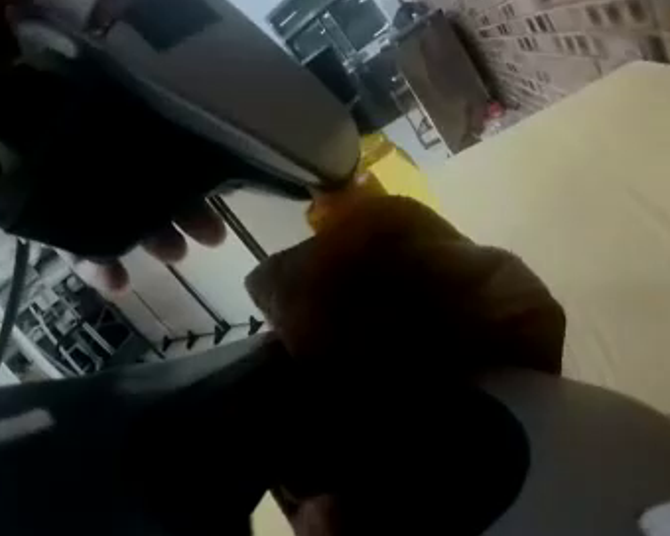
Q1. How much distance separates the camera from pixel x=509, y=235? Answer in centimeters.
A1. 24.5 cm from the camera.

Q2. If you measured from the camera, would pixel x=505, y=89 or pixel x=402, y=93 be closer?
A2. It's pixel x=505, y=89.

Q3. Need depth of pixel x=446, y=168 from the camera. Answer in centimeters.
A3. 42.3 cm from the camera.

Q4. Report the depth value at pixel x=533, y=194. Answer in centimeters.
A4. Pixel x=533, y=194 sits about 25.8 cm away.

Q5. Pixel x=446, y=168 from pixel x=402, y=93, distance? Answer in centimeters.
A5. Straight line: 276.6 cm.

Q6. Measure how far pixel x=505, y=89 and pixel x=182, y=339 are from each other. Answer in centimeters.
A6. 320.1 cm or so.

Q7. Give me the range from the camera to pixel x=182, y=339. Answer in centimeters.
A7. Maybe 266.1 cm.

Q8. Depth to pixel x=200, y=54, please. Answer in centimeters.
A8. Its depth is about 4.7 cm.

